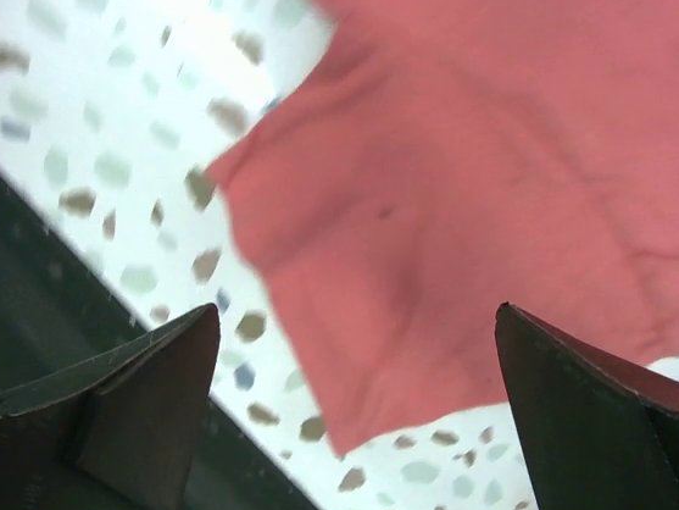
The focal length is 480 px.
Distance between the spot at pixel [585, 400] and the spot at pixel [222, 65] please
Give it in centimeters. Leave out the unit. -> 20.4
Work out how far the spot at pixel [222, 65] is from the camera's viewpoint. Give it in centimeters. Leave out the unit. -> 22.3
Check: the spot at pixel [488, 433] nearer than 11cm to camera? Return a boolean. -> False
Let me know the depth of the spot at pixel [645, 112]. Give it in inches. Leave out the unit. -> 7.9
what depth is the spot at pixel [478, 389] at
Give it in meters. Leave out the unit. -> 0.251
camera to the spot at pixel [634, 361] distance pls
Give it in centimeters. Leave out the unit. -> 23.4
